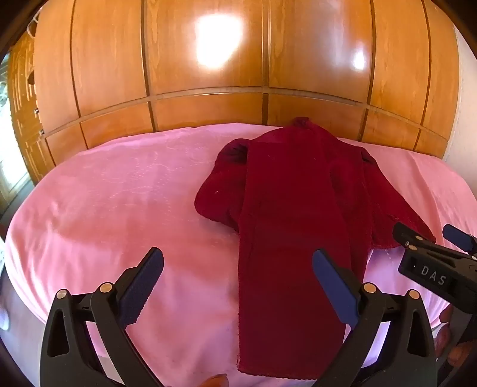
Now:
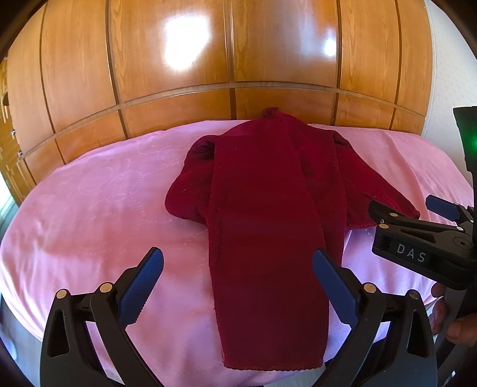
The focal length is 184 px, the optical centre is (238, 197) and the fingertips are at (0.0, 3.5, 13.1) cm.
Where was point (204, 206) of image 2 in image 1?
[237, 210]
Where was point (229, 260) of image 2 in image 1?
[260, 267]
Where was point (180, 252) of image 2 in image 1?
[207, 253]
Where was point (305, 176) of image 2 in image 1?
[335, 191]
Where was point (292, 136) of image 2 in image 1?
[326, 150]
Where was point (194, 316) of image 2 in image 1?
[216, 319]
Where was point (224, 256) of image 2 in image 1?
[255, 263]
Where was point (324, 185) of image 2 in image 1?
[352, 202]
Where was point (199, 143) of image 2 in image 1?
[231, 145]
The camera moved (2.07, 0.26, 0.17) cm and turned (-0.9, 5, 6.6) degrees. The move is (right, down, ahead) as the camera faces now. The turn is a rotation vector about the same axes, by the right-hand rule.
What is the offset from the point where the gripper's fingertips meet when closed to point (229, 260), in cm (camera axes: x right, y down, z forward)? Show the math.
In image 1: (260, 267)
Lens distortion: small
Without the rotation = (260, 267) rotated by (0.9, -5, -6.6) degrees = (251, 261)
Shift in x = 251 - 229 = 22 px
Pixels from centre = 251 - 238 = 13 px
Depth = (focal length * move right - pixels from centre * move ahead) / shift = (184 * 2.07 - 13 * 0.17) / 22 = (380.88 - 2.21) / 22 = 378.67 / 22 = 17.2 cm
Right of the camera: about -0.8 cm
Down from the camera: about 6.1 cm
Offset = (right, down, depth) - fingertips = (-0.8, 6.1, 17.2) - (0.0, 3.5, 13.1) = (-0.8, 2.6, 4.1) cm
Would closing now pinch that exact spot? no
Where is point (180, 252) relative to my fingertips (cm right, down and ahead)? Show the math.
In image 1: (207, 253)
Lens distortion: too large to triangulate
Depth: about 19.9 cm
Right of the camera: about -6.7 cm
Down from the camera: about 6.3 cm
Offset = (right, down, depth) - fingertips = (-6.7, 6.3, 19.9) - (0.0, 3.5, 13.1) = (-6.7, 2.8, 6.8) cm
Would closing now pinch that exact spot? no
